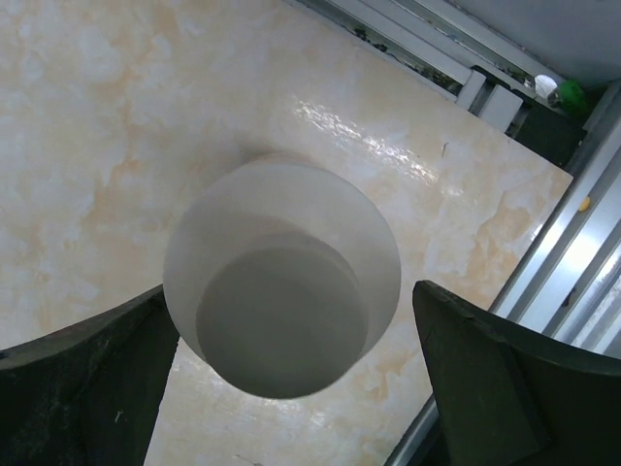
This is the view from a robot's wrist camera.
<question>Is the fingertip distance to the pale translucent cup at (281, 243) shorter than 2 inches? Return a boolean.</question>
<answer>false</answer>
